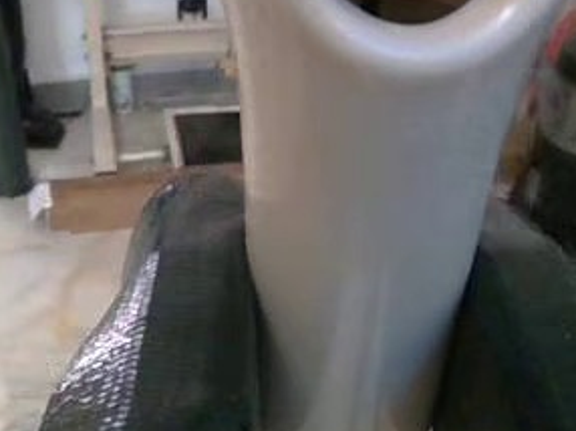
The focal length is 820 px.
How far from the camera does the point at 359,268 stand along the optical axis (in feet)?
0.221

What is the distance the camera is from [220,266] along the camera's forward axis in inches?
2.88

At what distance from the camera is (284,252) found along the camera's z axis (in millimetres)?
69

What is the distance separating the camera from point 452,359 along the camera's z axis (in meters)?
0.084

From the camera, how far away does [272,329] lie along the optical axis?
0.076m

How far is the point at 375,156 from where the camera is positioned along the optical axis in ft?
0.200

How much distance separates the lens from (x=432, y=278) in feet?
0.230

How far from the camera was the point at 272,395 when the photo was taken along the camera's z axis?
0.272ft

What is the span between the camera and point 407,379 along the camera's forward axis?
0.261ft
